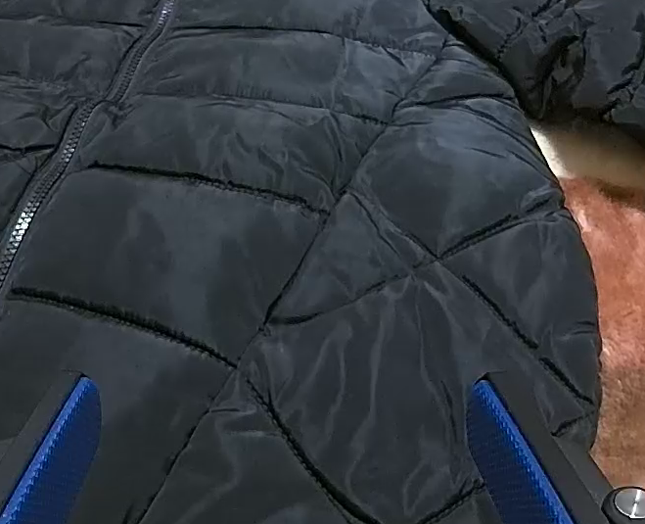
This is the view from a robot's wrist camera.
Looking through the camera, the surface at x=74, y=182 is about 26.7cm away.
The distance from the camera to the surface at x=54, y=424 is 9.5cm.
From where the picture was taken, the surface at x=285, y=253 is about 25.5cm away.
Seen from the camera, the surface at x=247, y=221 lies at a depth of 26.1cm.
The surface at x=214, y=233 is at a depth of 25.6cm.
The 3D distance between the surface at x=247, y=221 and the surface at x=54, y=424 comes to 17.3cm.
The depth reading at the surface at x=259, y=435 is 21.0cm.
